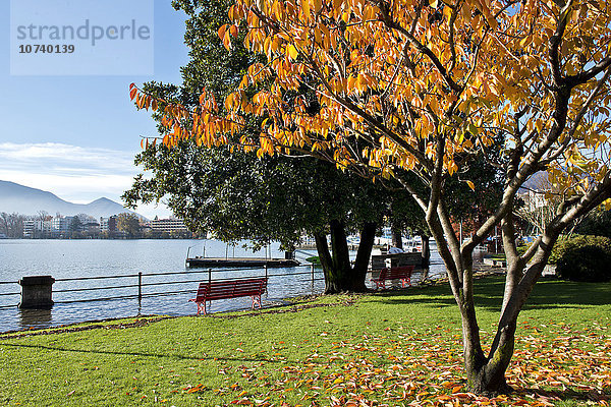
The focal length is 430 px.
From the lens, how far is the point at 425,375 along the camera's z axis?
5.25 meters

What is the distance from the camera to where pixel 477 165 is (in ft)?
47.2

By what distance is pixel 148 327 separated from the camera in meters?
9.44

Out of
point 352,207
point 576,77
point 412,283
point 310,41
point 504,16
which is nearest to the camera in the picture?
point 576,77

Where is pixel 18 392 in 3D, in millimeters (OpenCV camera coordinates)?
(-3571, 2353, 5348)

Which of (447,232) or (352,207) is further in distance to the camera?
(352,207)

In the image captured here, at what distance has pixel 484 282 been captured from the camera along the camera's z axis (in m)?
17.2

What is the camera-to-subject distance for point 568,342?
6676 millimetres

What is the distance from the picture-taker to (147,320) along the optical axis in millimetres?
10492

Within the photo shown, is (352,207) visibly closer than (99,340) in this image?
No

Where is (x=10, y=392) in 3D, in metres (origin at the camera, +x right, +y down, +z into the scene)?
(-3.69, 2.36, 5.37)

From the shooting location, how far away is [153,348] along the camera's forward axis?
24.2 ft

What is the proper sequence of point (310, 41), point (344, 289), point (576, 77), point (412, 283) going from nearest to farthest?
point (576, 77)
point (310, 41)
point (344, 289)
point (412, 283)

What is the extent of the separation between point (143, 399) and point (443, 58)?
532 centimetres

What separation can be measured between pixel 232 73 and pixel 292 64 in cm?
915

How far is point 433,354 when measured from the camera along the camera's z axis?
249 inches

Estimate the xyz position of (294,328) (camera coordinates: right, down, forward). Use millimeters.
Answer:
(-220, 2568, 8836)

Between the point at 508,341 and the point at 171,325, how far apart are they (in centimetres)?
742

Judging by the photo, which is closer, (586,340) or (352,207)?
(586,340)

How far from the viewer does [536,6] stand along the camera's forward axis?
16.0 feet

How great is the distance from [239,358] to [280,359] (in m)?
0.66

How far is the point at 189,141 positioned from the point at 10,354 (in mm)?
8021

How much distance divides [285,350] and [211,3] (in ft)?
37.8
